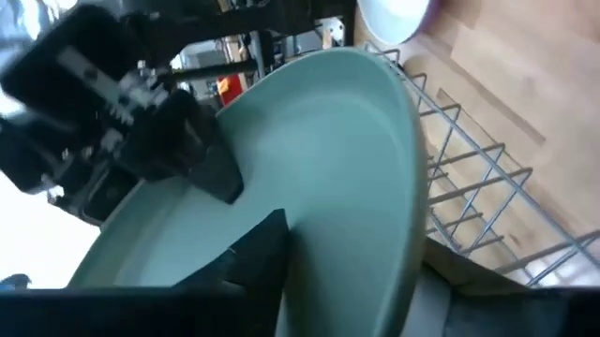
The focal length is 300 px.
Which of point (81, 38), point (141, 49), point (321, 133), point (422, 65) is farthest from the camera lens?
point (422, 65)

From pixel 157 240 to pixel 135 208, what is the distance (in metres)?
0.025

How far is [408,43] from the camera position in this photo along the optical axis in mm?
471

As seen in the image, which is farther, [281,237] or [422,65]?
[422,65]

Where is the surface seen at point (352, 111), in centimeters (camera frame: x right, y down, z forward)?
(1.9, -2.2, 11.5)

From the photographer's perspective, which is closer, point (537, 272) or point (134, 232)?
point (134, 232)

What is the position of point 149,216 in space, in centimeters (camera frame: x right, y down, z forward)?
(-9.3, 2.7, 18.3)

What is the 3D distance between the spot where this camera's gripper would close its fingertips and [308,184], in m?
0.017

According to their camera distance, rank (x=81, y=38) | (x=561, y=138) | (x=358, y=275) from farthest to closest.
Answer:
(x=561, y=138) > (x=81, y=38) > (x=358, y=275)

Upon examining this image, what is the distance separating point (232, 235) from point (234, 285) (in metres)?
0.090

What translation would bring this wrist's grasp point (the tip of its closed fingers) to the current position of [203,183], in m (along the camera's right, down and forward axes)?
(-0.064, -0.012, 0.057)

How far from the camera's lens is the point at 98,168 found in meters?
0.197

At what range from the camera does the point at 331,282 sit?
0.277ft

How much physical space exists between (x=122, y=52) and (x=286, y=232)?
0.147m

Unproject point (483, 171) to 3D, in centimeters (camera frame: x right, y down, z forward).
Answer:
(23.1, 0.0, 38.6)

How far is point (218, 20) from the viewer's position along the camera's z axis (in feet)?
1.708

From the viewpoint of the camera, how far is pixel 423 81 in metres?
0.461

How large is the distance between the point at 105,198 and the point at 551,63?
0.378 meters

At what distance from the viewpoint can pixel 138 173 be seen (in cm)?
18.2

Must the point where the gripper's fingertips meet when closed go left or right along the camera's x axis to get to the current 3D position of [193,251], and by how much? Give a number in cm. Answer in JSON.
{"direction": "left", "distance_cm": 6.6}

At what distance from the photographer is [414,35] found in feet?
1.402

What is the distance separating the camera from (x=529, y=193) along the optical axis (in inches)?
12.88

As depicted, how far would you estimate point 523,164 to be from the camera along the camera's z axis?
325mm

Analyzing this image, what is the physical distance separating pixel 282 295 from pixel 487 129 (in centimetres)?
36.4

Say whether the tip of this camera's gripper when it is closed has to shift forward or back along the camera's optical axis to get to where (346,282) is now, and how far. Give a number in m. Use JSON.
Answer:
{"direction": "back", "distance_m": 0.028}

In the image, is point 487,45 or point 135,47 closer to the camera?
point 135,47

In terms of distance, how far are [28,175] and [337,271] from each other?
0.731ft
